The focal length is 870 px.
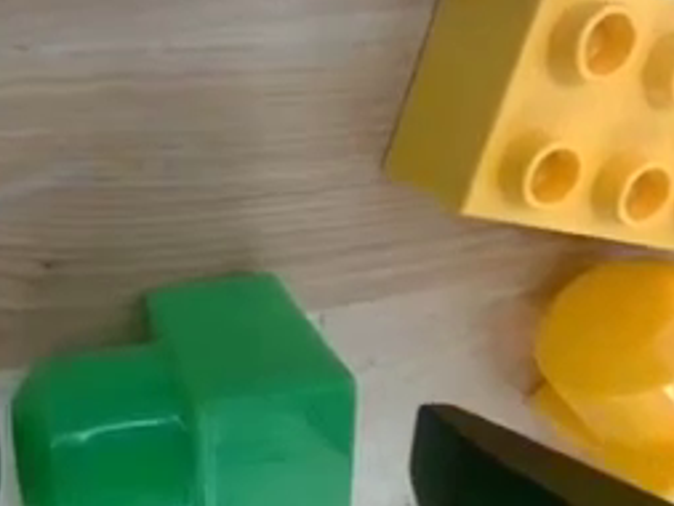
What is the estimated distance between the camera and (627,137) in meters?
0.124

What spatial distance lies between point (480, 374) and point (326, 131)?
0.056 m

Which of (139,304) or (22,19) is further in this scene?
(139,304)

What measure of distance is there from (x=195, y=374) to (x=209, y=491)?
0.013 meters

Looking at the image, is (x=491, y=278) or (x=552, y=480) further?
(x=491, y=278)

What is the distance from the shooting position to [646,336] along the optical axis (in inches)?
5.42

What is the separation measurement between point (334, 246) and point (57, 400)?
51 millimetres

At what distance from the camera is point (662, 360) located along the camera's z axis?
138mm

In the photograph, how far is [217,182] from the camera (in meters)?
0.118

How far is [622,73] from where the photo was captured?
0.375ft

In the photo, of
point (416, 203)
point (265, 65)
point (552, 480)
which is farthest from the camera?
point (416, 203)

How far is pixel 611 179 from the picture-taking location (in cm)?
12.3

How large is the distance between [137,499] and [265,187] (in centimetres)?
4.8

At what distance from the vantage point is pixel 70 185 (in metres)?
0.108

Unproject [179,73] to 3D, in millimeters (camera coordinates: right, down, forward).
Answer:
(-20, -23, 110)

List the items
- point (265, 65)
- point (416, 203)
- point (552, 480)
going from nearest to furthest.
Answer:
point (552, 480), point (265, 65), point (416, 203)

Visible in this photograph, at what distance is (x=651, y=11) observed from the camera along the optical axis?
11.8 centimetres

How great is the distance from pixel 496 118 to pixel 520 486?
47 millimetres

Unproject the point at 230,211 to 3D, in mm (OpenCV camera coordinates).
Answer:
(-15, -6, 121)

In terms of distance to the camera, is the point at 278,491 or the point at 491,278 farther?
the point at 491,278

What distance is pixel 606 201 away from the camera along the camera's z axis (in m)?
0.123

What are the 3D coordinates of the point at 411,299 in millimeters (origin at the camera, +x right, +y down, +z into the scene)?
(11, 8, 143)
